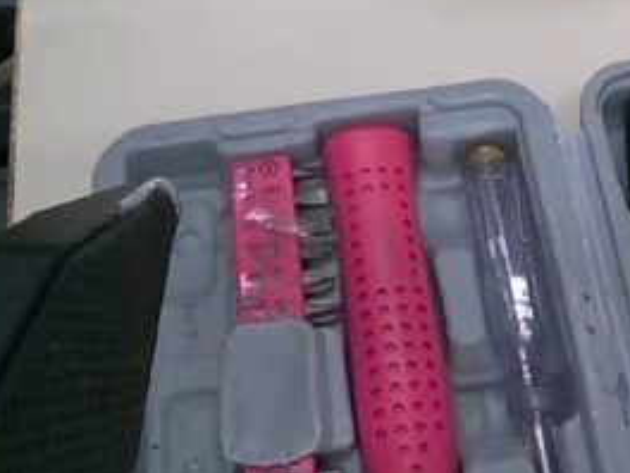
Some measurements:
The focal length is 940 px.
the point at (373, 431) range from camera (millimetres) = 208
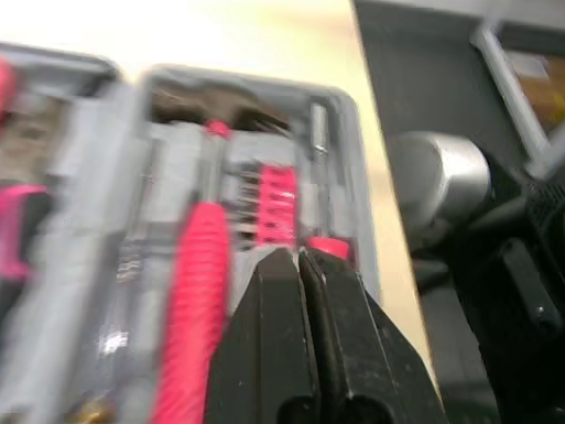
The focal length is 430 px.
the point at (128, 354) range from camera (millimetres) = 151
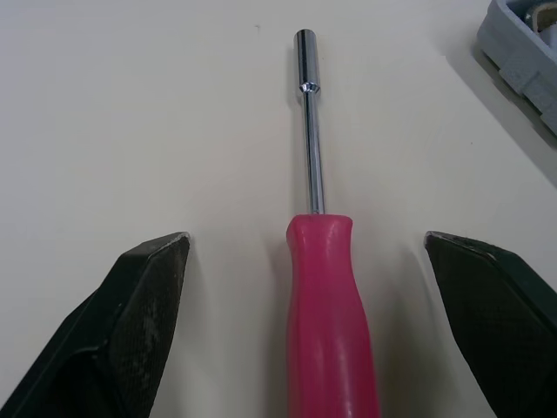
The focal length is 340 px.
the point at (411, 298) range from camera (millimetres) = 99
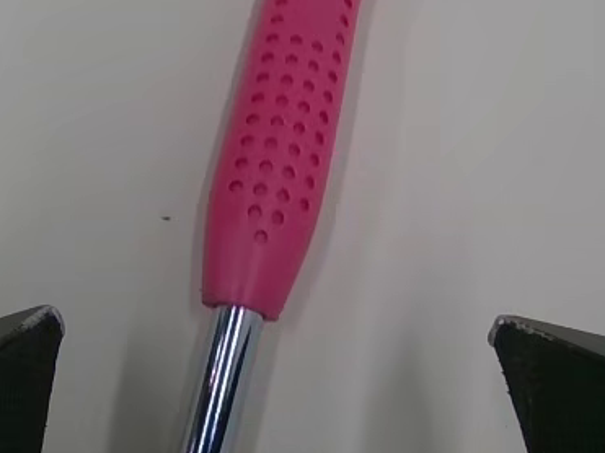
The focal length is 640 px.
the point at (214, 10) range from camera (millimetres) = 150
